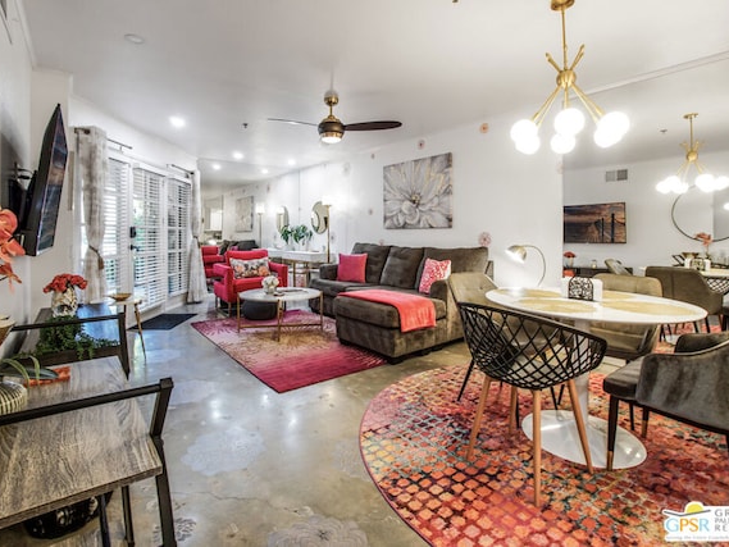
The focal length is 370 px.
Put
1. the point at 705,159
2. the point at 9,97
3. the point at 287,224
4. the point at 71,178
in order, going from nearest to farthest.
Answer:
the point at 9,97
the point at 71,178
the point at 705,159
the point at 287,224

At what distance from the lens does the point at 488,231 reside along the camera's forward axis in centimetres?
453

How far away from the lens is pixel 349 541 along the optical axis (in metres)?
1.42

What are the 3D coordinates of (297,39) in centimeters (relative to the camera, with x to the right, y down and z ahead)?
(-47, -168, 266)

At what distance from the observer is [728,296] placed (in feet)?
18.6

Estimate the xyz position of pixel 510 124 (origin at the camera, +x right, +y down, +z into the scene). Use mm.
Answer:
(1675, -1703, 4215)

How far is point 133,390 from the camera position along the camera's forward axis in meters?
0.90

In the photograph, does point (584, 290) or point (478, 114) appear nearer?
point (584, 290)

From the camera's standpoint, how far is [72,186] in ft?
12.1

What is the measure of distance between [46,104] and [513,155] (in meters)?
4.57

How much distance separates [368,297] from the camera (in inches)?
144

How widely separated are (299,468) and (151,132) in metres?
5.16

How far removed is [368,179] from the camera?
6.14 metres

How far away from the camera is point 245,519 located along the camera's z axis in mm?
1541

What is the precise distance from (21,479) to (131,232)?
15.7 ft

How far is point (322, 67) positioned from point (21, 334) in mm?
2851

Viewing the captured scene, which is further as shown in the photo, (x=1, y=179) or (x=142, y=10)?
(x=142, y=10)

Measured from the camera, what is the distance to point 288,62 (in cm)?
300

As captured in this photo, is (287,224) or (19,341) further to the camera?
(287,224)

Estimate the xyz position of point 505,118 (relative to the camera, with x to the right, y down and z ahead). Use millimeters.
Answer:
(1629, -1789, 4247)

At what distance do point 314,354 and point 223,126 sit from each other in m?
3.24

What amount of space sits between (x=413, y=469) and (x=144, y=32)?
332cm

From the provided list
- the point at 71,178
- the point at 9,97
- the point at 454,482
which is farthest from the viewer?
the point at 71,178
